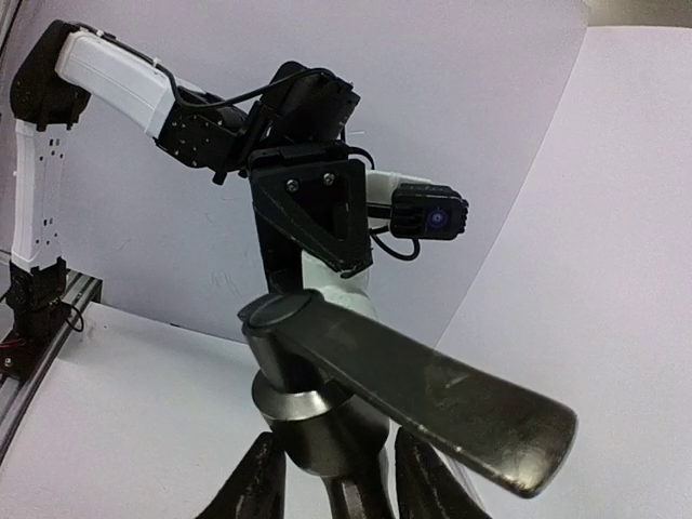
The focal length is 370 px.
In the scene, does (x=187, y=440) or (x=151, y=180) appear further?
(x=151, y=180)

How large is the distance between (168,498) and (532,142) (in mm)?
883

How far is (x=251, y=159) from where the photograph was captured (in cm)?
21.4

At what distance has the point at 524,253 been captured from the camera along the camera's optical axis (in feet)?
2.198

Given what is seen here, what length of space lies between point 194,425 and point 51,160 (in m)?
0.414

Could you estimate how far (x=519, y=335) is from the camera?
2.047 ft

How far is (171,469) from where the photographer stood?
1.316 feet

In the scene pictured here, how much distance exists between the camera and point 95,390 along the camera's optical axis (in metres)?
0.448

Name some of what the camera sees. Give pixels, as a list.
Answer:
- flat lever (431,390)

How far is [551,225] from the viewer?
0.619 meters

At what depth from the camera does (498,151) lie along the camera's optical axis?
2.230 feet

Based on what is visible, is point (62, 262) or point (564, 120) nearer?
point (62, 262)

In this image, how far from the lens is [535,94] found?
2.099 feet

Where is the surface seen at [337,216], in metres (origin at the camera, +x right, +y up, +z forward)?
(0.000, 0.024, 0.207)

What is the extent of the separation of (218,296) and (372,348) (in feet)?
2.182

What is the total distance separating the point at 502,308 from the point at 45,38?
0.827 metres

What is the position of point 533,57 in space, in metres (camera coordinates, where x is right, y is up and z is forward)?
(0.394, 0.407, 0.604)

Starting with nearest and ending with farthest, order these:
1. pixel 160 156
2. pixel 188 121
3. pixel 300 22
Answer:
pixel 188 121 < pixel 300 22 < pixel 160 156
